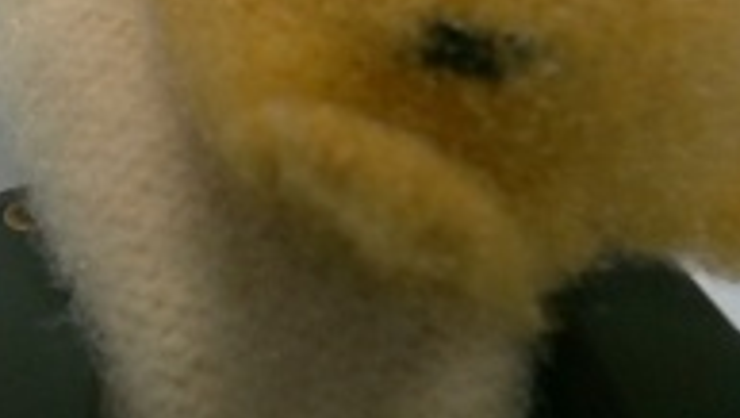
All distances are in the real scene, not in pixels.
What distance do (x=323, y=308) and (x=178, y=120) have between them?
1.8cm

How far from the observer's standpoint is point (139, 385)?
0.206 ft

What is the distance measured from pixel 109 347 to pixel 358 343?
1.9 centimetres

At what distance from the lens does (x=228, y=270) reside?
63 millimetres

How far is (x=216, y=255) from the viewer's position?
6.3 centimetres

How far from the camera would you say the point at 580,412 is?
0.071 meters

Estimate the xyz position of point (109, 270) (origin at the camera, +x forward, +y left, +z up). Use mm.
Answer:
(63, 20, -5)

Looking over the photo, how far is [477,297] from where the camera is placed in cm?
6.6

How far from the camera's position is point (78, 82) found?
6.3 centimetres

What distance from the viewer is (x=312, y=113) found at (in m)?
0.058

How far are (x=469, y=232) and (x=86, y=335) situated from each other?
0.030 m

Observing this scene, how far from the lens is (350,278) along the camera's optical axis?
6.5 centimetres

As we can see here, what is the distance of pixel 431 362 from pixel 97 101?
0.108 ft

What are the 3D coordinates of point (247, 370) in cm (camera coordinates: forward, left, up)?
(6.4, 0.9, -1.2)

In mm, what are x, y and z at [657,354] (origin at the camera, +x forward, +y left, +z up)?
(69, -21, -11)

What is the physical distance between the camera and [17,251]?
2.80 inches
